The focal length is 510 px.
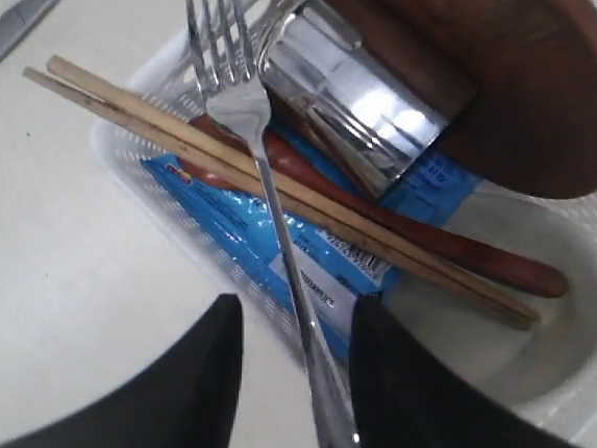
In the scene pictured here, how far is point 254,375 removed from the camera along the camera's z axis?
0.28m

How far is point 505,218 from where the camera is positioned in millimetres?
260

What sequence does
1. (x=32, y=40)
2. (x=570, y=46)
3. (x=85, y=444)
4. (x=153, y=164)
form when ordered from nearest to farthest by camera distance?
(x=85, y=444)
(x=570, y=46)
(x=153, y=164)
(x=32, y=40)

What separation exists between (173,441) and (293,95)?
163mm

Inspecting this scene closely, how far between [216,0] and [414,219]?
4.94 inches

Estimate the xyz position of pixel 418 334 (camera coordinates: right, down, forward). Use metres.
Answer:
(0.063, 0.058, 0.277)

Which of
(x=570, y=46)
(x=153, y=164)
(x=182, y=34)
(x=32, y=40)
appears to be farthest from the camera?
(x=32, y=40)

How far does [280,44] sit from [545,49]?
94 mm

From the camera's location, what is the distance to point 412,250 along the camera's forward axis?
0.23 metres

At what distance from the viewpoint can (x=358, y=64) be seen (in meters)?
0.20

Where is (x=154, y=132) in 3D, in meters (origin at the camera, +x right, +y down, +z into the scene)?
(-0.055, -0.035, 0.193)

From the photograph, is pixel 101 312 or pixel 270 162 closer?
pixel 270 162

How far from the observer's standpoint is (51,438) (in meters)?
0.06

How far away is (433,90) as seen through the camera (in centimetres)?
19.8

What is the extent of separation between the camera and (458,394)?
0.260 ft

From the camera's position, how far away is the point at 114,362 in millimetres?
279

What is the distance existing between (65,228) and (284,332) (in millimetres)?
143

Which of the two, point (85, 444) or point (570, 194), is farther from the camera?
point (570, 194)

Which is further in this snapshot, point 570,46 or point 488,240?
point 488,240

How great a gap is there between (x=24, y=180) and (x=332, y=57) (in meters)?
0.18

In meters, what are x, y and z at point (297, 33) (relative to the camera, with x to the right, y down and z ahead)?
(0.000, -0.074, 0.198)

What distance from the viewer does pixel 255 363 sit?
28.0cm

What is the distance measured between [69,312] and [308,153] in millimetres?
159
